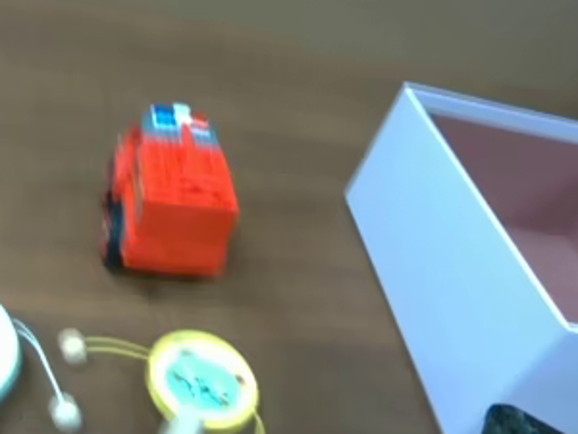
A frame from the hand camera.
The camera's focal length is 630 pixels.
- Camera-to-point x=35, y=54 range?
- 0.461 m
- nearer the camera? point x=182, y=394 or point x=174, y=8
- Point x=182, y=394
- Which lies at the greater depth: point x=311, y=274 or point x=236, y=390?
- Point x=311, y=274
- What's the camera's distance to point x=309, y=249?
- 0.399 m
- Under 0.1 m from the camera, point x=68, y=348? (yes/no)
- No
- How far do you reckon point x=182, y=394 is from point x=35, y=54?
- 0.316 m
